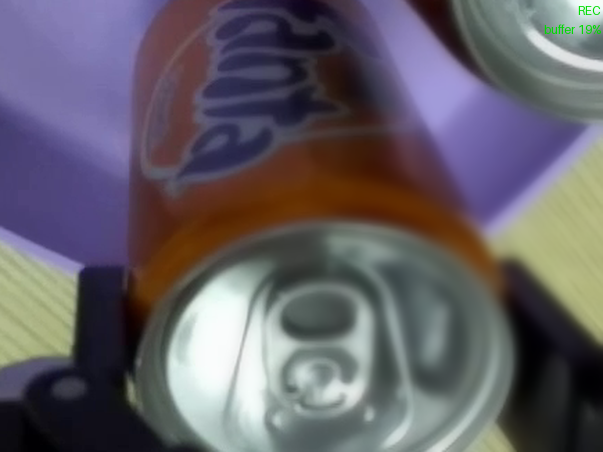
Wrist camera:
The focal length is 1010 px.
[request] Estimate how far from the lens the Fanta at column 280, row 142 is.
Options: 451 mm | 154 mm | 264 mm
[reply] 154 mm
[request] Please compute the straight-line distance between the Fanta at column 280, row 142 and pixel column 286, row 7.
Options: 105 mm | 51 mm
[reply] 51 mm
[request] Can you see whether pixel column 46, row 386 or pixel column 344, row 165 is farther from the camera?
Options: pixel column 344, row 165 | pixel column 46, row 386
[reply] pixel column 344, row 165
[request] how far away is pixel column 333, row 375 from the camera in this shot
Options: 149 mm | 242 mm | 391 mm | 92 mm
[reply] 149 mm
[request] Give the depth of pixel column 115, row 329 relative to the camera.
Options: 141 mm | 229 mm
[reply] 141 mm
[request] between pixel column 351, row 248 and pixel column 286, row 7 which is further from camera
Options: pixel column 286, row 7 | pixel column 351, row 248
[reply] pixel column 286, row 7
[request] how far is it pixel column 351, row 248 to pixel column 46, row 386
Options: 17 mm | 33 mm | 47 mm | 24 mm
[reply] 47 mm
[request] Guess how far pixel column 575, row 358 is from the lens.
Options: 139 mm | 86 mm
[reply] 139 mm
